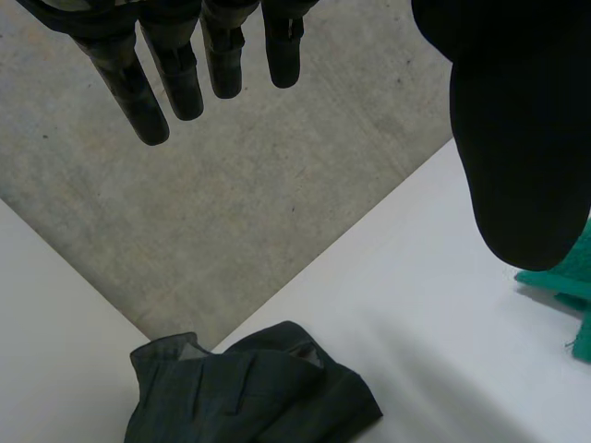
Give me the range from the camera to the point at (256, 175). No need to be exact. 66cm.
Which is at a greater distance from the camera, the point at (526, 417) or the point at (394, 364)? The point at (394, 364).
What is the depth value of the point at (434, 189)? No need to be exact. 56cm.
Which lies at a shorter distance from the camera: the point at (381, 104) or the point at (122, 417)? The point at (122, 417).
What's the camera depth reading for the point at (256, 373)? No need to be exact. 30cm.
